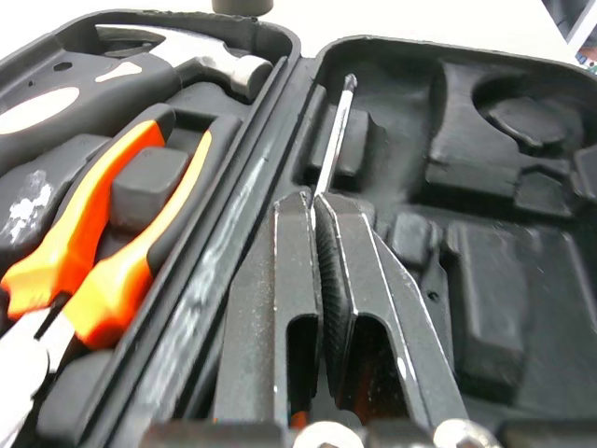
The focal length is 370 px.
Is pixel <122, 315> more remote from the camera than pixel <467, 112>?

No

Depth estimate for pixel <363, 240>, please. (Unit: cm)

7.0 cm

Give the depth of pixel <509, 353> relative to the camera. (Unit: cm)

9.6 cm

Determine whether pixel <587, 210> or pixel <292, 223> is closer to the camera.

Pixel <292, 223>

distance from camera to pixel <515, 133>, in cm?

15.8 cm

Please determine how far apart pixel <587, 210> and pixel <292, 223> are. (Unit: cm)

12.1 cm

